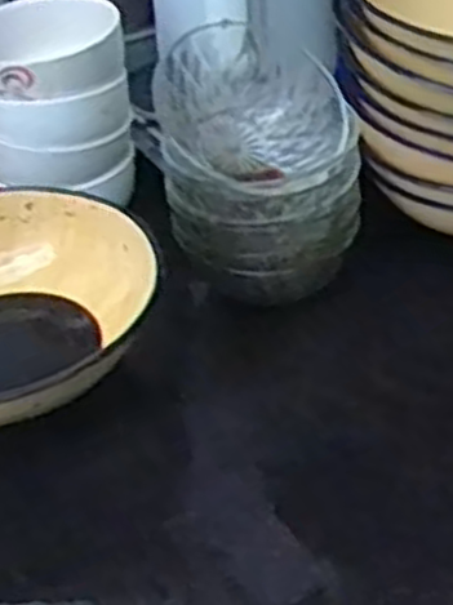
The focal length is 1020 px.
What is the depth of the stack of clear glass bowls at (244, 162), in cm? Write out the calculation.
Edge pixels: (251, 25), (251, 303)
True span ≈ 17.9 cm
Span in pixels = 303 − 25 = 278 px
Depth = focal length × true span ÷ span in pixels = 1020 × 17.9 ÷ 278 = 65.7 cm
